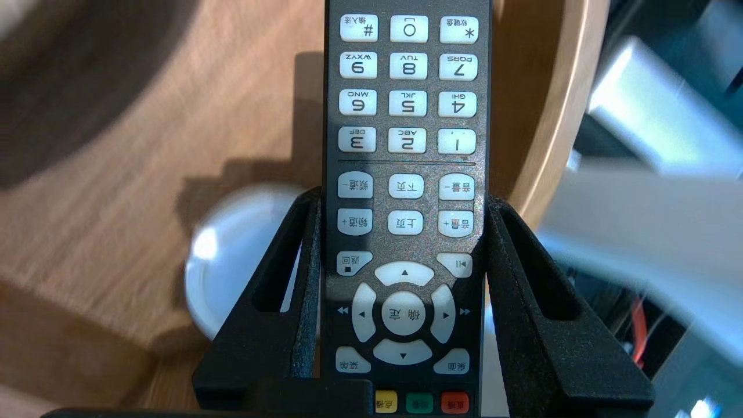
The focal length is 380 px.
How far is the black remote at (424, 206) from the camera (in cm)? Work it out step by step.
True span ≈ 3.6 cm
Endpoints: (324, 205), (484, 208)
Span in pixels = √((484 - 324)² + (208 - 205)²) = 160 px
Depth = focal length × true span / span in pixels = 380 × 3.6 / 160 = 8.6 cm
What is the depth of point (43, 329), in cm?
18.1
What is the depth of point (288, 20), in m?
0.205
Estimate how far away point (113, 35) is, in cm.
18.4
